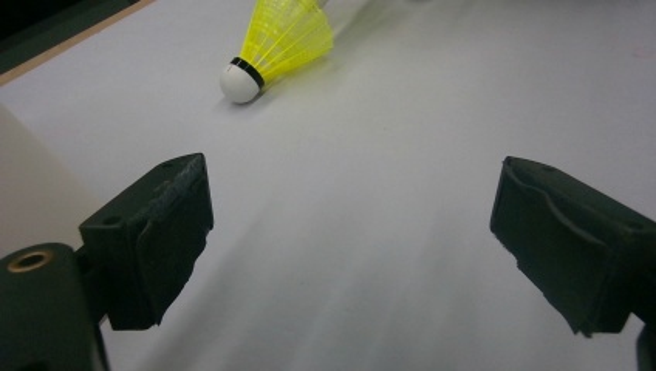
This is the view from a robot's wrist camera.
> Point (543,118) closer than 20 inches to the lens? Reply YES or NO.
YES
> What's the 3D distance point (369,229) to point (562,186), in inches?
I'd say 3.5 inches.
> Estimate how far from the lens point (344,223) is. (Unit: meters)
0.159 meters from the camera.
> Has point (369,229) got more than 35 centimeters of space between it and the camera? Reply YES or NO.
NO
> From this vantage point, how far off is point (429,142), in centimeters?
Its depth is about 18.5 centimeters.
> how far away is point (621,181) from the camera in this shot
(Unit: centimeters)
Point (621,181) sits about 15.1 centimeters away.
